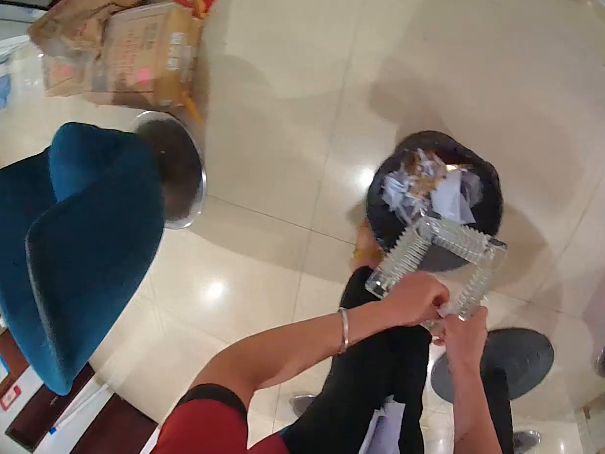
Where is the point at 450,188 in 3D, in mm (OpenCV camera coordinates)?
(292, -77, 541)

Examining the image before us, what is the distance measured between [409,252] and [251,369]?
334 mm

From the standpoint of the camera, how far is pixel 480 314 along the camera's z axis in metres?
0.365

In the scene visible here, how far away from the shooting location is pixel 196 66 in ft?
2.641

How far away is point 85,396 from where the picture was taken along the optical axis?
2.638 meters

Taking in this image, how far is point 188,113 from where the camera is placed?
0.901m

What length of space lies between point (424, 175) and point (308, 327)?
0.395 m

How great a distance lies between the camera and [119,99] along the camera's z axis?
30.83 inches

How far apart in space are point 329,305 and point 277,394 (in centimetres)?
80.8

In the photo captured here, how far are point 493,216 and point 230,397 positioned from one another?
51.3cm

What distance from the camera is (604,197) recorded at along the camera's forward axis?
516 mm

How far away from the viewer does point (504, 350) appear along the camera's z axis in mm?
860

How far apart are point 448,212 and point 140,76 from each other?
894 millimetres

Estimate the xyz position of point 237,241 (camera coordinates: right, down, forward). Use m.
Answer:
(-0.239, 0.052, 1.086)

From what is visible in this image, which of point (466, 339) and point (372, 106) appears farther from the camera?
point (372, 106)

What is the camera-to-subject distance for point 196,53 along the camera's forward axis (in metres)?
0.781

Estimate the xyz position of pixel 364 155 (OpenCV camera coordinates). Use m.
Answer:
(0.164, -0.193, 0.776)

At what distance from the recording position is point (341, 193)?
2.798 feet

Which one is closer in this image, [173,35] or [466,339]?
[466,339]

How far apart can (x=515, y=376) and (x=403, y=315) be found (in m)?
1.036
